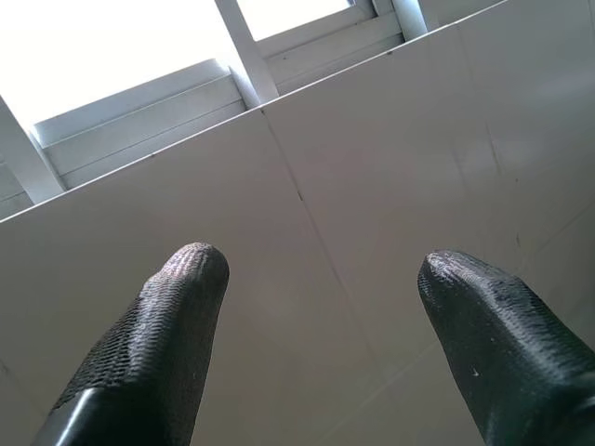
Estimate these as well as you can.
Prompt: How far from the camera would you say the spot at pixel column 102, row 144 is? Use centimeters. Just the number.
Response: 28.2

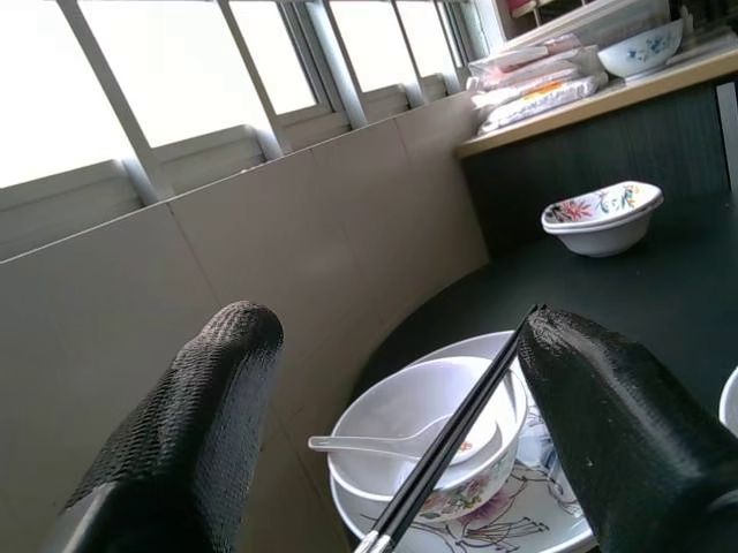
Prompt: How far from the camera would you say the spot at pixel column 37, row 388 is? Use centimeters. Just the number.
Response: 30.0

